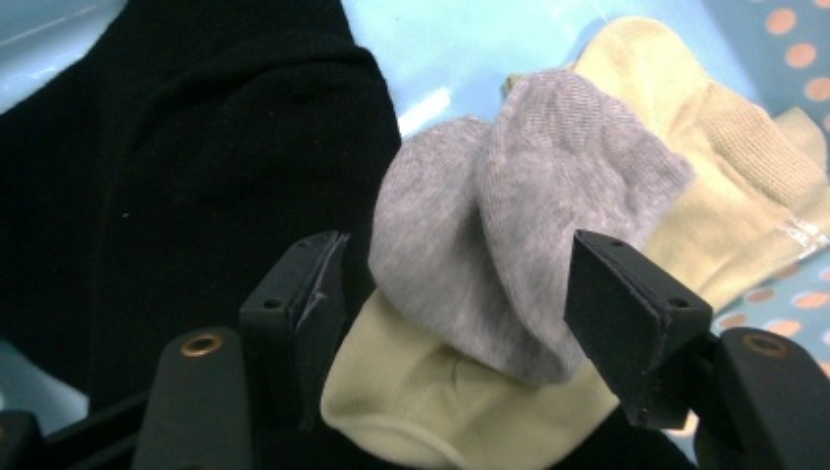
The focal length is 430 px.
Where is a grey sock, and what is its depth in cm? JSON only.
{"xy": [431, 263], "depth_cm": 11.1}
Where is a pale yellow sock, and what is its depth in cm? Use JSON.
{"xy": [437, 414], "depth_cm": 11.6}
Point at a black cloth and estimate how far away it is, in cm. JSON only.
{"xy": [200, 149], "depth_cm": 11.0}
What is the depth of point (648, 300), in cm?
6.9
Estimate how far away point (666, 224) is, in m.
0.145
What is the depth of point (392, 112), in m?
0.131
